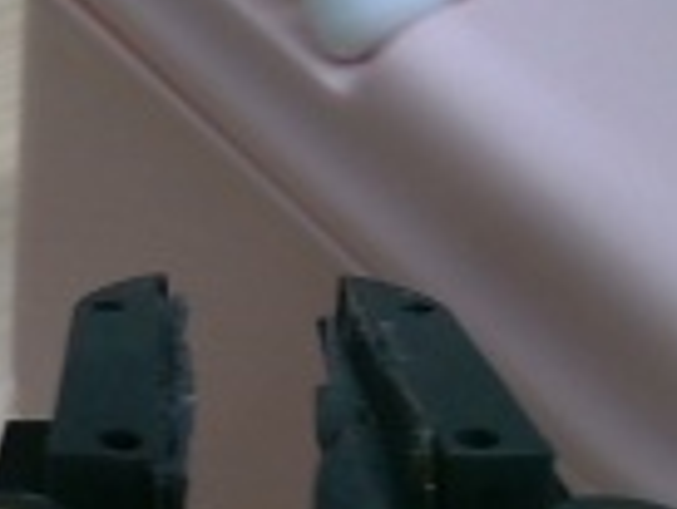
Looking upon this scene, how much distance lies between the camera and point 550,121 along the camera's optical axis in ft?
0.441

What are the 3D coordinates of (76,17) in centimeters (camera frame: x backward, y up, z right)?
(-16.6, 3.7, -4.1)

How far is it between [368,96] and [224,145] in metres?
0.025

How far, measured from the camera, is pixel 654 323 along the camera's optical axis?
4.90 inches

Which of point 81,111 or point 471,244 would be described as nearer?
point 471,244

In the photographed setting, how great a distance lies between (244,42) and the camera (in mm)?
149

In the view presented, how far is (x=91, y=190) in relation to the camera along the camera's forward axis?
18.4cm

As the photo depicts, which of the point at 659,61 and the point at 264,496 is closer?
the point at 659,61

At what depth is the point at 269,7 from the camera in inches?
5.84

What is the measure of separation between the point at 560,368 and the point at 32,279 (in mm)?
128

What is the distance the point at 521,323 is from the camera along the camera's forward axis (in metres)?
0.121

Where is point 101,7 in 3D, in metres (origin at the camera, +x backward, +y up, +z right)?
(-0.162, 0.038, -0.037)

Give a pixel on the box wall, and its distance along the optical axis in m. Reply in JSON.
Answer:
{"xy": [180, 219], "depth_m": 0.170}

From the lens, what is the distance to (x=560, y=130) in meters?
0.134

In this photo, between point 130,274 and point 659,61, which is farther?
point 130,274

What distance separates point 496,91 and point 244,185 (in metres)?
0.039

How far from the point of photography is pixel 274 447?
0.578 feet
